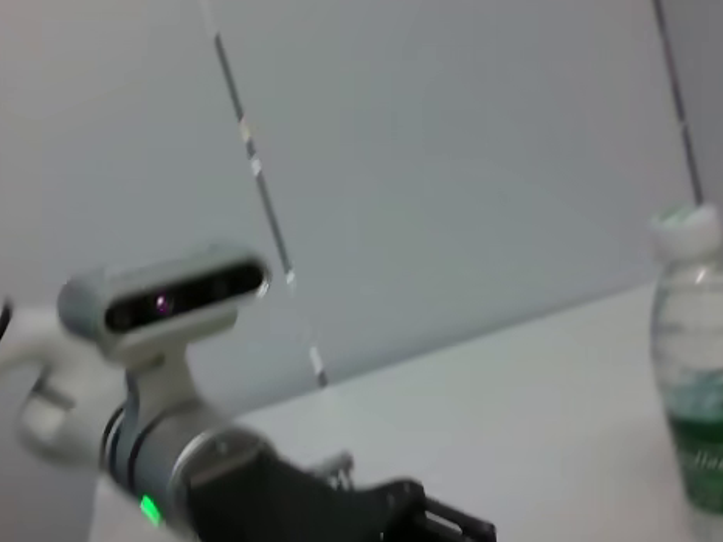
(1) Could you work out the distance between pixel 506,81 and the bottle at 714,407 (inches)?
Solution: 19 in.
(2) From where this photo was taken, how far away is the bottle at 714,407 (inches)?
Solution: 18 in.
(3) So how far is pixel 200,79 from pixel 497,64 (inches)?
Solution: 11 in.
(4) How far away from the viewer does pixel 497,64 sit (inches)?
Solution: 34 in.
(5) Would you say pixel 22,227 lies more than 20 in from where the camera is? Yes or no?
Solution: Yes.
(6) What's the z-distance of pixel 200,79 from the camera (inches)?
Solution: 32 in.
(7) between pixel 421,412 and pixel 585,205 which is further from camera
Solution: Pixel 585,205.
(8) How far back from the lens is pixel 506,81 (inches)?
Solution: 34 in.
